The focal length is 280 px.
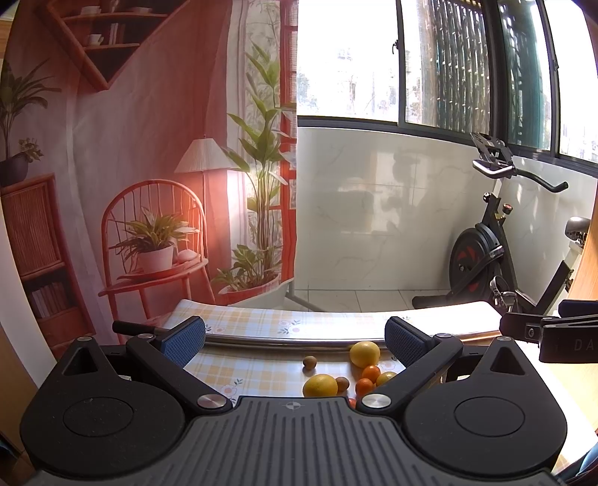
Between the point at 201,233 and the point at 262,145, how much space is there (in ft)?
1.47

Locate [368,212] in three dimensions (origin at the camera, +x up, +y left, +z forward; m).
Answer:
(0.233, -0.434, 1.575)

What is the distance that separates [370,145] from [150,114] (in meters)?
1.13

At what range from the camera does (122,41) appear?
57.8cm

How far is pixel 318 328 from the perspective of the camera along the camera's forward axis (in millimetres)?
655

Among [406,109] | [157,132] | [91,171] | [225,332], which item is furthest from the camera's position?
[406,109]

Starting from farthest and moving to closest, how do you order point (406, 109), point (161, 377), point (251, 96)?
point (406, 109), point (251, 96), point (161, 377)

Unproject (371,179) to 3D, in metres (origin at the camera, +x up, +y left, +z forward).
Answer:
(0.412, -0.436, 1.502)

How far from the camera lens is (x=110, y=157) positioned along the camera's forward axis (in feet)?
2.34

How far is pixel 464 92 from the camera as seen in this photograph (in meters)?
1.43

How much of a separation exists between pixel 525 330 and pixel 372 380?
379mm

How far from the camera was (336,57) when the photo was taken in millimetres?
1343

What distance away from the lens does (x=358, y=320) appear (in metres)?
0.68

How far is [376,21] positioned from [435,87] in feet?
1.88

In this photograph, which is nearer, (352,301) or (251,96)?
(251,96)

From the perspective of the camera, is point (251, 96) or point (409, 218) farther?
point (409, 218)

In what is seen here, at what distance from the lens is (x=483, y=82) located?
1.36 metres

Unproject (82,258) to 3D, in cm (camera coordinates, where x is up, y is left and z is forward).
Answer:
(-2.0, 69.9, 73.1)

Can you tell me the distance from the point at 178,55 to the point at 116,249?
71.5 centimetres

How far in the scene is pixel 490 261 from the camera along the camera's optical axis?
1.11 metres

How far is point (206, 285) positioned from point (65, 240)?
0.61m

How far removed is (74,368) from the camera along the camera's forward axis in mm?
67

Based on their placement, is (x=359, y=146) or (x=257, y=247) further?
(x=359, y=146)
